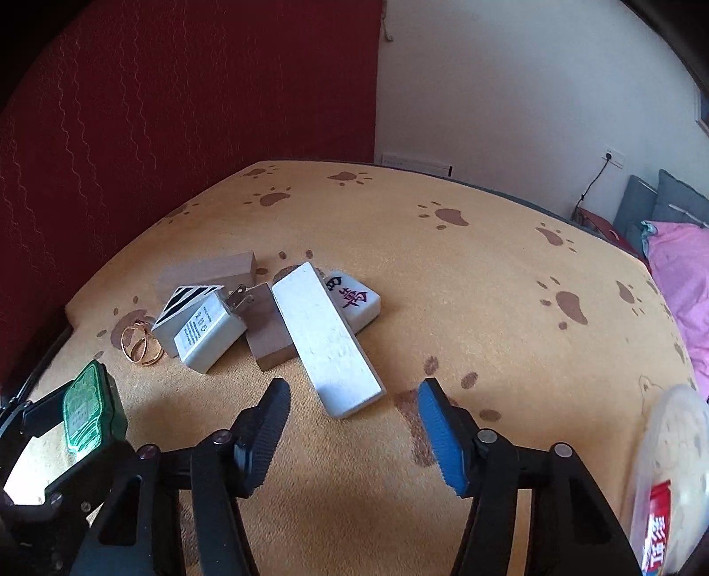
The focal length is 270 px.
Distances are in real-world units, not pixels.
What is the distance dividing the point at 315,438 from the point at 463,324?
0.395 feet

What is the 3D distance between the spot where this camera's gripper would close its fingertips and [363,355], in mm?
17

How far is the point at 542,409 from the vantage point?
13.3cm

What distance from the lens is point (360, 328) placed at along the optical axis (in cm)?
17.0

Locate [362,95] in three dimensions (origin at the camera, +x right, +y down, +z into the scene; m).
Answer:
(0.029, -0.988, 0.952)

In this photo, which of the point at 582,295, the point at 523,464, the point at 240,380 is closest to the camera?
the point at 523,464

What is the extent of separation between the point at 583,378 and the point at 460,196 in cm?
27.6

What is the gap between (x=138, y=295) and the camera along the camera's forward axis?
196 mm

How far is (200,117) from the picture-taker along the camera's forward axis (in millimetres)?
309

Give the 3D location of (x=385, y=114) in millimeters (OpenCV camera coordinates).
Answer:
(159, -1083, 1203)

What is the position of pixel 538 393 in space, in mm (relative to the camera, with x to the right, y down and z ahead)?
(116, 51, 141)

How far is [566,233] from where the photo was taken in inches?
11.48

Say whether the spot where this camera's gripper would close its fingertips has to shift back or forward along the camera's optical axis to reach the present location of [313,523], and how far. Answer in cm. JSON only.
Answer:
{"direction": "back", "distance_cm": 3.2}

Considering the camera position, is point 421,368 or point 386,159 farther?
point 386,159

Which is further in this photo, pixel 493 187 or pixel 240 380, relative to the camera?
pixel 493 187

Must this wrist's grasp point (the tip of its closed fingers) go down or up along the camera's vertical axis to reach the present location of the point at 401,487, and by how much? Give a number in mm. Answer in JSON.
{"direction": "down", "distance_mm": 47}

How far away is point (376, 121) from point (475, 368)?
5.074 feet

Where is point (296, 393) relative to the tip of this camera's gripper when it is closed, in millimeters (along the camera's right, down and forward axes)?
(-34, 8, 15)

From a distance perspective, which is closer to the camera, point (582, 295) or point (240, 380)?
point (240, 380)

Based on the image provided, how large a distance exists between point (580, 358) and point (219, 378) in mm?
255

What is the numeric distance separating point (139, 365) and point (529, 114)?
1.67 m

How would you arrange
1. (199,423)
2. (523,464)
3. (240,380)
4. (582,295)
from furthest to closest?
(582,295), (240,380), (199,423), (523,464)

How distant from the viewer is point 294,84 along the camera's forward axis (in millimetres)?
504

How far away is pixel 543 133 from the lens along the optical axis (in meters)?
0.94

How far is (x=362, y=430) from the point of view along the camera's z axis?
0.427ft

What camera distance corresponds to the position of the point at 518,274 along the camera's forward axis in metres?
0.22

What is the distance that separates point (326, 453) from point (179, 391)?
0.10 metres
